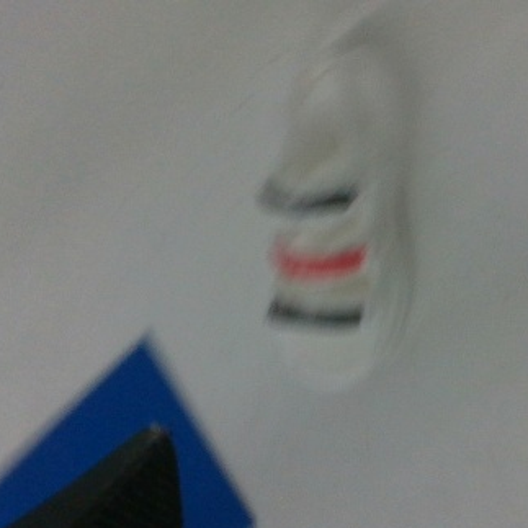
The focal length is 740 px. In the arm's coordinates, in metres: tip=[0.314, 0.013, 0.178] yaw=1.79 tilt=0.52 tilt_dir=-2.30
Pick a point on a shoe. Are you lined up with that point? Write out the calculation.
Shoe: pixel (334, 237)
Spot straight below the gripper: (522, 410)
Gap right in the picture ~ -0.061 m
Gap up in the picture ~ 0.065 m
Picture right, in the arm's axes = (cos(yaw), sin(yaw)) = (cos(1.79), sin(1.79)) = (-0.217, 0.976)
Picture up, in the arm's axes = (-sin(yaw), cos(yaw)) = (-0.976, -0.217)
Move = gap right * picture right + gap up * picture up = -0.061 * (-0.217, 0.976) + 0.065 * (-0.976, -0.217) = (-0.050, -0.074) m
New position = tip + move = (0.314, 0.013) + (-0.050, -0.074) = (0.264, -0.061) m
Length of the move = sqrt((-0.050)**2 + (-0.074)**2) = 0.089 m
Lined up (within 0.02 m)? 0.089 >= 0.02, so no
